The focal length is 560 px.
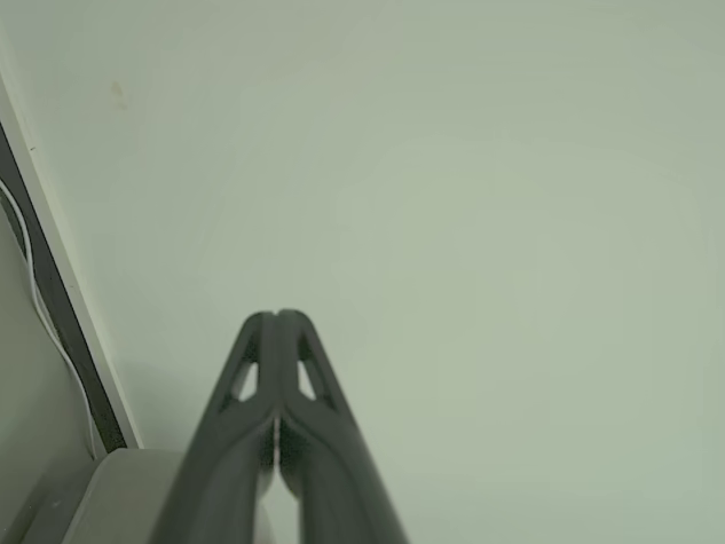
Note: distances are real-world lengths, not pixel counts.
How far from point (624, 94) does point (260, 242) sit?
399 mm

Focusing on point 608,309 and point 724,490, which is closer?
point 608,309

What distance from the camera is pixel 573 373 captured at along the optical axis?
731mm

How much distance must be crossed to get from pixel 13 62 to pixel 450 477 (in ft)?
2.52

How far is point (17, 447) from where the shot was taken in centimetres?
63.4

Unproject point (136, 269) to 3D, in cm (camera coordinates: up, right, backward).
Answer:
(0.4, -29.2, -69.0)

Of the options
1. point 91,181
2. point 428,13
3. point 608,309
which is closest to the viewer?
point 428,13

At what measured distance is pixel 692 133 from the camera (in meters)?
0.60

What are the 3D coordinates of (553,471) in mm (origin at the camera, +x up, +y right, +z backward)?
(-278, 262, -818)

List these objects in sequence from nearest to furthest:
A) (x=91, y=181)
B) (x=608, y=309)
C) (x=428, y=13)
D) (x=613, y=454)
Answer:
(x=428, y=13)
(x=91, y=181)
(x=608, y=309)
(x=613, y=454)

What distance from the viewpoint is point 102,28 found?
0.52 meters

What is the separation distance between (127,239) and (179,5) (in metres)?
0.29

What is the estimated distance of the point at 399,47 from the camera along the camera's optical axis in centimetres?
54.8

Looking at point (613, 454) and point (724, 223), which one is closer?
point (724, 223)

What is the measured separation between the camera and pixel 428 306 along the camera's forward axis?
717 mm

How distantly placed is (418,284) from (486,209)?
0.392 ft

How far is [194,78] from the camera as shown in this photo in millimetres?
553

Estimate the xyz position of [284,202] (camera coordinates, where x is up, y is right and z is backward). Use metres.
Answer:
(0.080, -0.090, -0.640)

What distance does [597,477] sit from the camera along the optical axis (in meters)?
0.82

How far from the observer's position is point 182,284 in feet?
2.31

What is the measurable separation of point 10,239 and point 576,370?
0.73 metres

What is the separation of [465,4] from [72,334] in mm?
631
